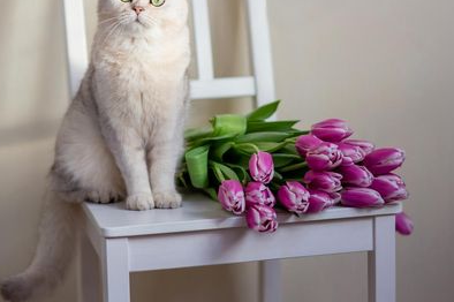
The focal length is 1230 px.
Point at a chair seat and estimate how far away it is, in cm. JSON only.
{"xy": [201, 217], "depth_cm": 157.6}
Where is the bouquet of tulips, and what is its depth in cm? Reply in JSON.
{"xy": [289, 168], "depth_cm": 165.6}
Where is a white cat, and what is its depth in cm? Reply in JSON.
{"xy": [118, 115], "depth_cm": 164.7}
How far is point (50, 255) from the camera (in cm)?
177.9
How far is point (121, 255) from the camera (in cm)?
154.1
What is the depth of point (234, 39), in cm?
208.1
